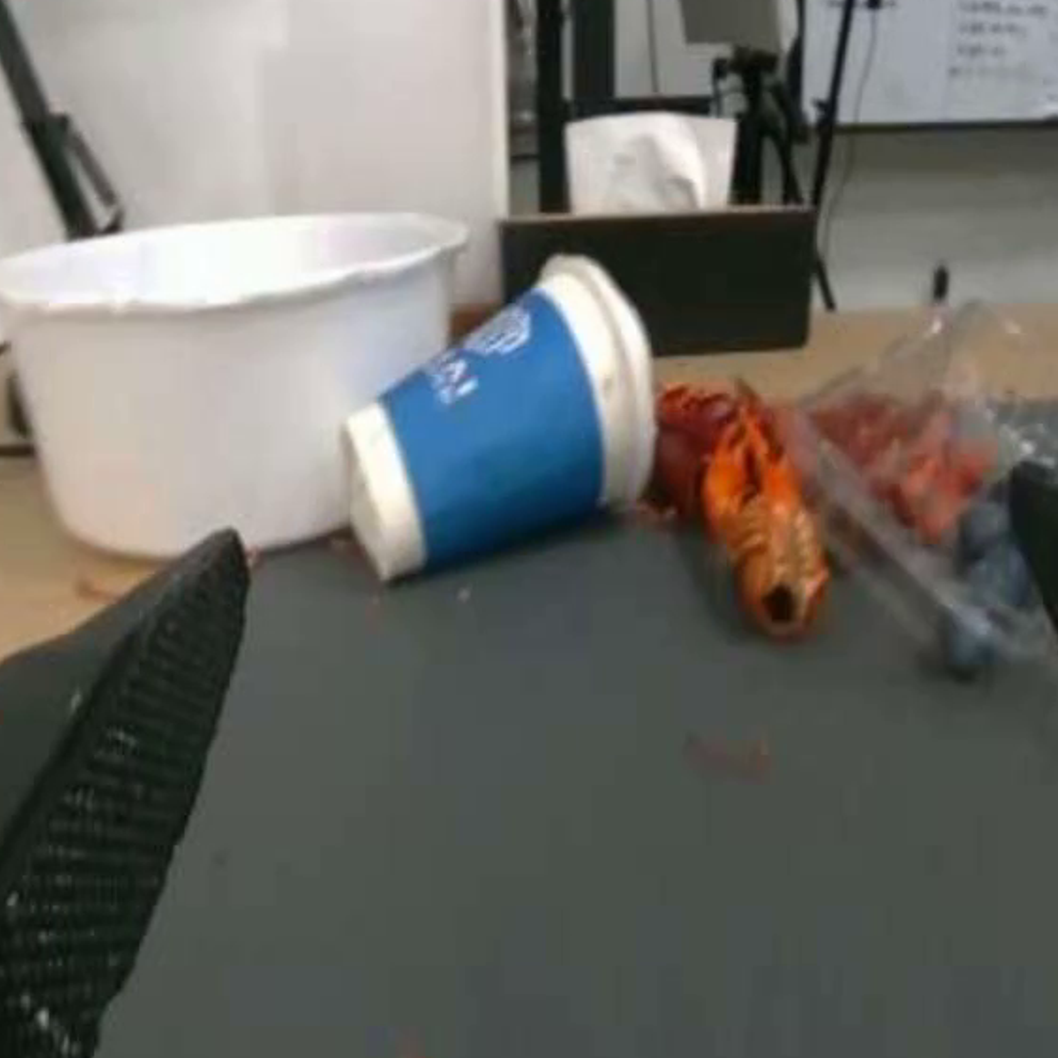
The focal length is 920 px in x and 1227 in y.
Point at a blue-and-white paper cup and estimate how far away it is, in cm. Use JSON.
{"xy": [518, 435], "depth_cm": 37.3}
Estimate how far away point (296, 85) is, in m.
0.68
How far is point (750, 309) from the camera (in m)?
0.68
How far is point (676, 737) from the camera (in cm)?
28.5
